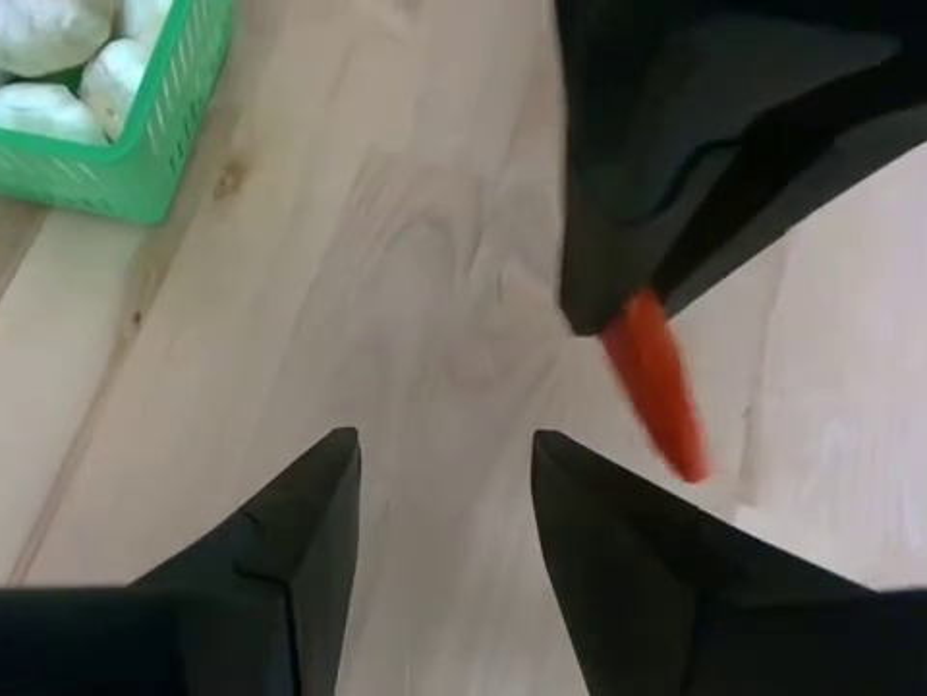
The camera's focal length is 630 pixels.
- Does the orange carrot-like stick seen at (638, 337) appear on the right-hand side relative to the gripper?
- yes
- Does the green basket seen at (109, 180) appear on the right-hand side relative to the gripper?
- no
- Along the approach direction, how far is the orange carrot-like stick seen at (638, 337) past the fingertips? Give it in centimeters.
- 1.6 centimeters
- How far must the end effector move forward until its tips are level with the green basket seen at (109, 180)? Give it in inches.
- 3.2 inches
